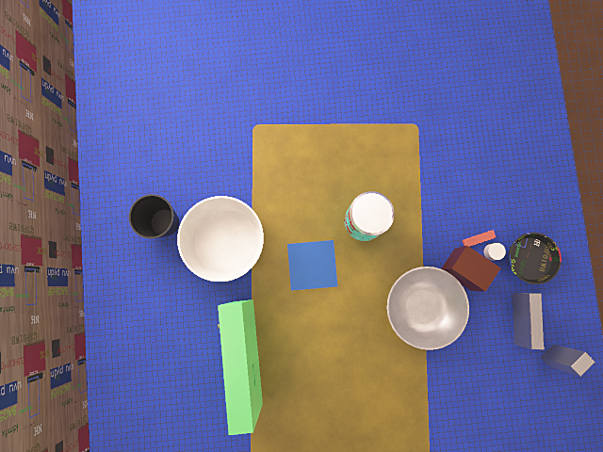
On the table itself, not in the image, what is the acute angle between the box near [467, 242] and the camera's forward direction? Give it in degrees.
73 deg

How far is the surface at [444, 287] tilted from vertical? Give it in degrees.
45 deg

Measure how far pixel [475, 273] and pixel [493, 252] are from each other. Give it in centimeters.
7.9 centimeters

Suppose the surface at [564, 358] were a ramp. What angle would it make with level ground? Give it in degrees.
90 deg

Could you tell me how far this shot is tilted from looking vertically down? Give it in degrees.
7 deg

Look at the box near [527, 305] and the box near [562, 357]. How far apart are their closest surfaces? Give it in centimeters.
3.4 centimeters

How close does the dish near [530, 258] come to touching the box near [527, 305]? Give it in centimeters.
1.7 centimeters

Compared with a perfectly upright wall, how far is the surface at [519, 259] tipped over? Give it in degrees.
90 deg

